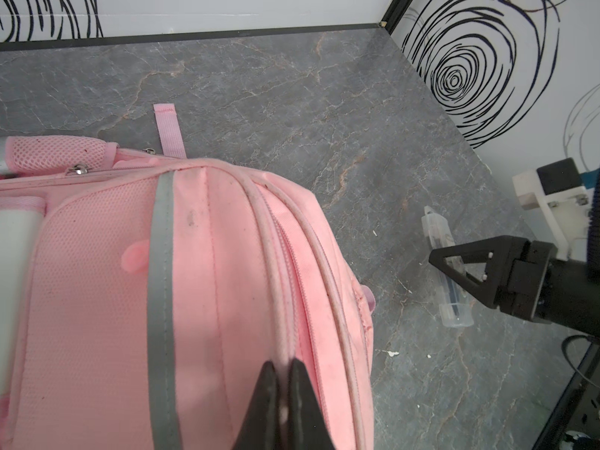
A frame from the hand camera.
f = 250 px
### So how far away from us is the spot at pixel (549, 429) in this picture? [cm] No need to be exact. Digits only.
36

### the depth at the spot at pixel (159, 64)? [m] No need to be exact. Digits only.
0.35

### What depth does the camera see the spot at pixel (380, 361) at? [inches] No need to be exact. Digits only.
12

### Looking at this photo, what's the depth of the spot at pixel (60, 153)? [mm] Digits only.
205

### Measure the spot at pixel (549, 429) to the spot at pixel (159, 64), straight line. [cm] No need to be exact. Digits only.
72

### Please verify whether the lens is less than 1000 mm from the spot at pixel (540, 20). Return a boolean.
true

